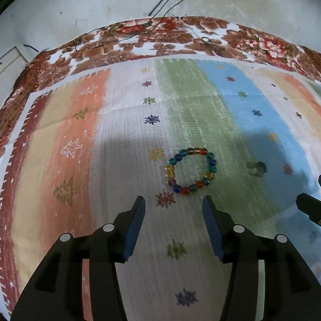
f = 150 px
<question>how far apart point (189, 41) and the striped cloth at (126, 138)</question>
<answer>About 19.3 inches.</answer>
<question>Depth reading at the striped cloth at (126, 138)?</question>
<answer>About 8.3 inches.</answer>
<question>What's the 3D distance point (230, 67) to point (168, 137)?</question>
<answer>About 12.0 inches.</answer>
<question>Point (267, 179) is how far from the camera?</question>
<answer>About 6.6 inches.</answer>
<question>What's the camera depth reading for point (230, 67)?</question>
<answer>About 12.8 inches.</answer>
